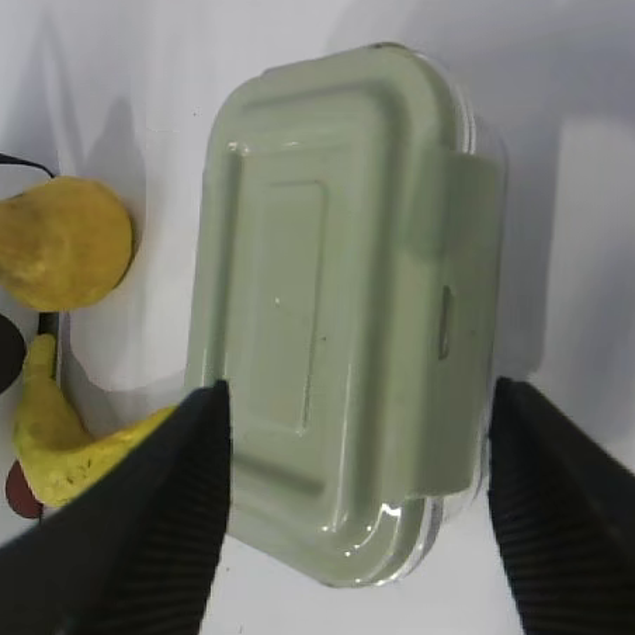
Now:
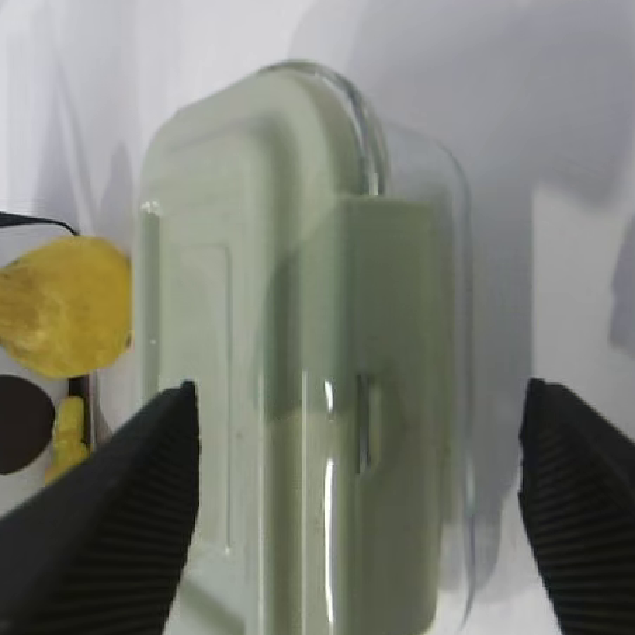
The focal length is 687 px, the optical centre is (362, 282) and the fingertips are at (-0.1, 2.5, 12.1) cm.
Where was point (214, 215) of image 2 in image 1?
[315, 158]
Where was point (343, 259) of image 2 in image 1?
[443, 199]
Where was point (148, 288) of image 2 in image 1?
[227, 217]
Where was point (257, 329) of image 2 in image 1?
[359, 251]
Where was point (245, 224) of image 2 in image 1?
[351, 166]
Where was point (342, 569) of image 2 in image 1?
[419, 431]
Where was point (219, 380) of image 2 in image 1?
[306, 294]
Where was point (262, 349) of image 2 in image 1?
[362, 268]
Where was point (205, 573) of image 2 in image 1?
[274, 450]
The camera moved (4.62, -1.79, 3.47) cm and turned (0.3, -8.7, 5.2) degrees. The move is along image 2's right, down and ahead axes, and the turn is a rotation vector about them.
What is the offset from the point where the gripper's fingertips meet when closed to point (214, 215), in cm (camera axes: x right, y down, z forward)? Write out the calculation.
Match in image 1: (315, 158)
Lens distortion: small
Without the rotation = (315, 158) rotated by (-0.3, 8.7, -5.2) degrees = (408, 162)
Disparity in x = 408 - 214 = 194 px
Pixels from centre = 408 - 362 = 46 px
Depth = (focal length * move right - pixels from centre * move ahead) / disparity = (687 * 4.62 - 46 * 3.47) / 194 = (3173.94 - 159.62) / 194 = 3014.32 / 194 = 15.5 cm
Right of the camera = (x - centre x) * depth / focal length = (214 - 362) * 15.5 / 687 = -3.3 cm
Down from the camera = (y - centre y) * depth / focal length = (215 - 282) * 15.5 / 687 = -1.5 cm
From the fingertips = (right, down, depth) - fingertips = (-3.3, -1.5, 15.5) - (-0.1, 2.5, 12.1) = (-3.2, -4.0, 3.4) cm
Would closing now pinch that exact spot? no
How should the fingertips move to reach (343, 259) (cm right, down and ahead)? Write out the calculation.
Match in image 1: (443, 199)
Lens distortion: small
Without the rotation = (443, 199) rotated by (-0.3, 8.7, -5.2) degrees = (543, 188)
Disparity in x = 543 - 343 = 200 px
Pixels from centre = 543 - 362 = 181 px
Depth = (focal length * move right - pixels from centre * move ahead) / disparity = (687 * 4.62 - 181 * 3.47) / 200 = (3173.94 - 628.07) / 200 = 2545.87 / 200 = 12.7 cm
Right of the camera = (x - centre x) * depth / focal length = (343 - 362) * 12.7 / 687 = -0.4 cm
Down from the camera = (y - centre y) * depth / focal length = (259 - 282) * 12.7 / 687 = -0.4 cm
From the fingertips = (right, down, depth) - fingertips = (-0.4, -0.4, 12.7) - (-0.1, 2.5, 12.1) = (-0.3, -2.9, 0.6) cm
Would closing now pinch that exact spot? no
